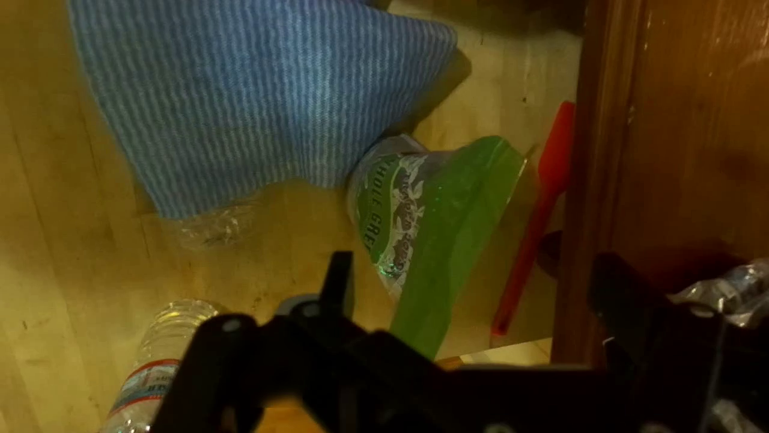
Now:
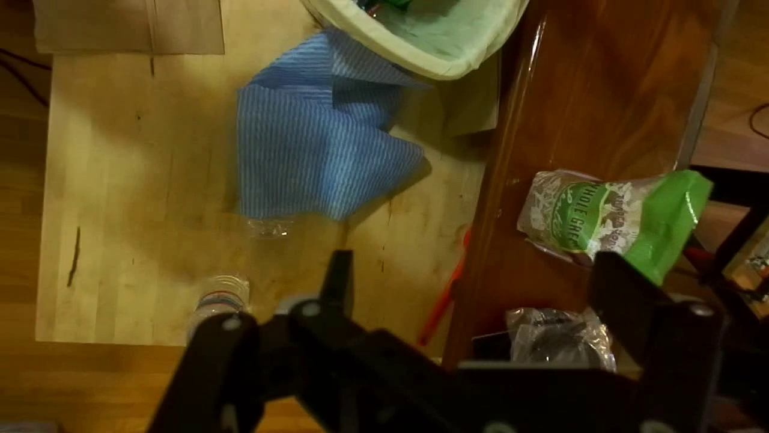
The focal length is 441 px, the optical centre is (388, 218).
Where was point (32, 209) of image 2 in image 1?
out of view
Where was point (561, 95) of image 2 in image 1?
out of view
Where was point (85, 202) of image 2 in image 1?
out of view
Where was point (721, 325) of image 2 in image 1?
on the gripper
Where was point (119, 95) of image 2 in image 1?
out of view
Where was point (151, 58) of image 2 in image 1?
out of view
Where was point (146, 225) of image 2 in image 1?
[22, 264]
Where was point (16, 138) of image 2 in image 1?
out of view
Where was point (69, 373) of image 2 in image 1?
hidden
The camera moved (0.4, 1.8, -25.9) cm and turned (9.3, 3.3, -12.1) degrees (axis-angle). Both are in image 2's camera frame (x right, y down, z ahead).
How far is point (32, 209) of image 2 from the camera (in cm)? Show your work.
Same point in image 1: out of view, so can't triangulate
Depth ≈ 106.3 cm
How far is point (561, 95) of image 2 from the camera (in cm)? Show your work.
Same point in image 1: out of view, so can't triangulate
Depth ≈ 53.9 cm
